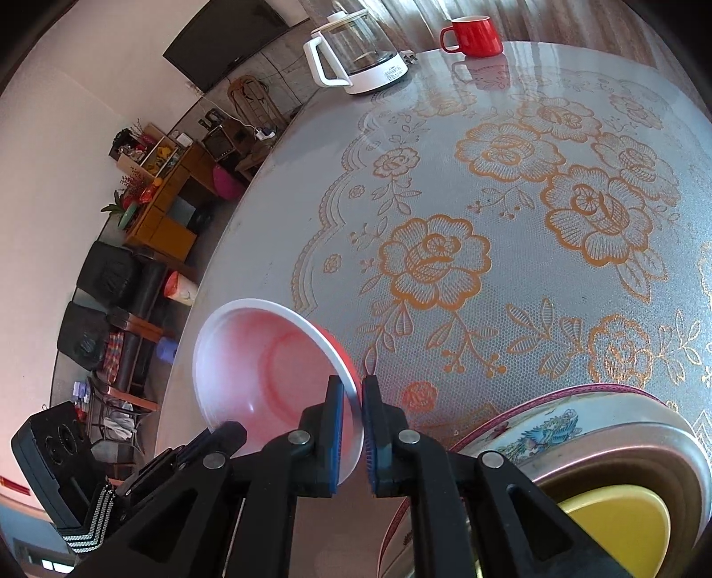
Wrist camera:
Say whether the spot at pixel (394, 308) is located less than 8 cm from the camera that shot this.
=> no
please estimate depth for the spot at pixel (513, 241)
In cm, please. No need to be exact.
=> around 17 cm
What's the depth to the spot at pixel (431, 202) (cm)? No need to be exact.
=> around 22 cm
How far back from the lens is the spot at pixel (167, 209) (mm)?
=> around 2032 mm
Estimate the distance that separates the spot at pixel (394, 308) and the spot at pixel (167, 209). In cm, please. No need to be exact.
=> around 270 cm
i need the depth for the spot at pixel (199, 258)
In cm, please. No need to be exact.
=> around 232 cm
